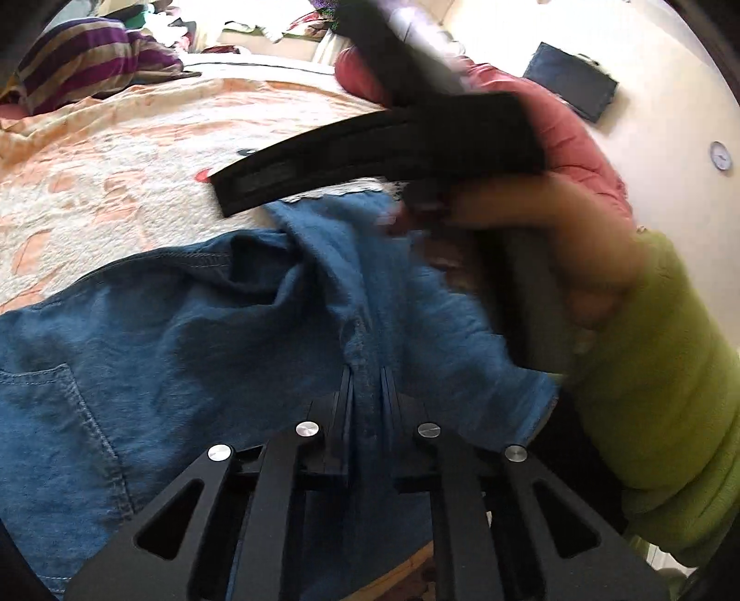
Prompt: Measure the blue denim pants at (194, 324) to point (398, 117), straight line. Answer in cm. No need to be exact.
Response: Close to 11 cm.

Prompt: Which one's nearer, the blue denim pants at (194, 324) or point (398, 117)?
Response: I'd say point (398, 117).

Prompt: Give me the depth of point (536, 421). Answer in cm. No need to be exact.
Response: Close to 16 cm.

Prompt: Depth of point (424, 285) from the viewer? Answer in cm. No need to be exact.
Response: Point (424, 285) sits about 19 cm away.

